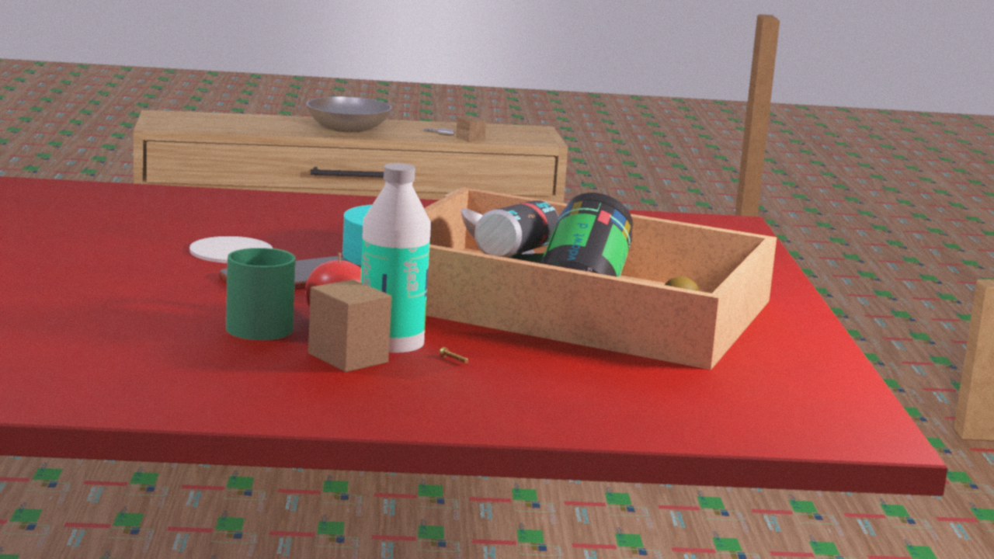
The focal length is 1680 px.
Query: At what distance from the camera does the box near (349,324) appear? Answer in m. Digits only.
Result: 1.59
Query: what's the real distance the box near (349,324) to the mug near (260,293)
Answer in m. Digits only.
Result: 0.12
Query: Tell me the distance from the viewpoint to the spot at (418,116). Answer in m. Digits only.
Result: 5.73
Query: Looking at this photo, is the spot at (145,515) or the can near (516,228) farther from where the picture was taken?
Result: spot at (145,515)
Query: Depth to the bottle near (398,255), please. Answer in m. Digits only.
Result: 1.63
